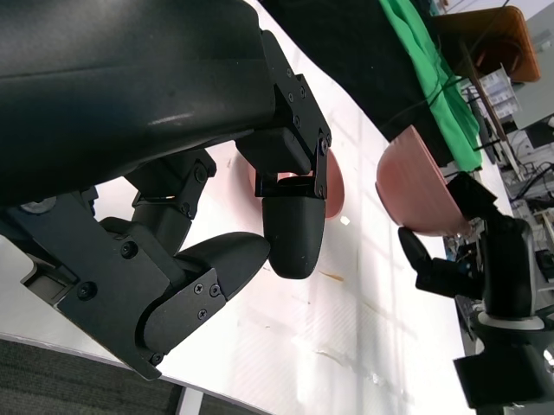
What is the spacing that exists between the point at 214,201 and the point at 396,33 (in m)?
0.663

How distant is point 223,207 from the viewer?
12.44 inches

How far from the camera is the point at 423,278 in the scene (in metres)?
0.330

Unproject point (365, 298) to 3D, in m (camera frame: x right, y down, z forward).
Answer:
(0.108, 0.118, 0.441)

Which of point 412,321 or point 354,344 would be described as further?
point 412,321

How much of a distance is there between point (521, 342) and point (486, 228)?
9.1 cm

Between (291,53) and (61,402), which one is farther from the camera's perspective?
(61,402)

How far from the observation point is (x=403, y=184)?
0.328m

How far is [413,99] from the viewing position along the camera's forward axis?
35.30 inches

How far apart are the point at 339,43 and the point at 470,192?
58.9 centimetres

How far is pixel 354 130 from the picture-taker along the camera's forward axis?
61.0cm

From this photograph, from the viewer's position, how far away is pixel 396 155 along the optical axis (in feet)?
1.095

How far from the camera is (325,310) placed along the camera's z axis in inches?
14.62

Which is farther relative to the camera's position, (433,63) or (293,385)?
(433,63)

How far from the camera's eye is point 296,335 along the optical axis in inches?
12.88

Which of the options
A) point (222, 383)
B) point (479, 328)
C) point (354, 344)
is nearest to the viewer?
point (222, 383)

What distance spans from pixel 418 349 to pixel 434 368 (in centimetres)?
5.0

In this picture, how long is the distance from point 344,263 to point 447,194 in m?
0.174

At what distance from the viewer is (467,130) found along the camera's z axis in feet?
3.436

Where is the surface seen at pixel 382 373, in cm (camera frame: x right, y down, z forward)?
(12.1, 20.1, 41.0)

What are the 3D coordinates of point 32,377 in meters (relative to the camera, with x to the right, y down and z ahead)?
(-0.474, 0.324, 0.646)

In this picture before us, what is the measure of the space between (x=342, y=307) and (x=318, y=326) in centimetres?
5.4

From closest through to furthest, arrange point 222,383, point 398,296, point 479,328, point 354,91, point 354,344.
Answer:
point 222,383 → point 479,328 → point 354,344 → point 398,296 → point 354,91
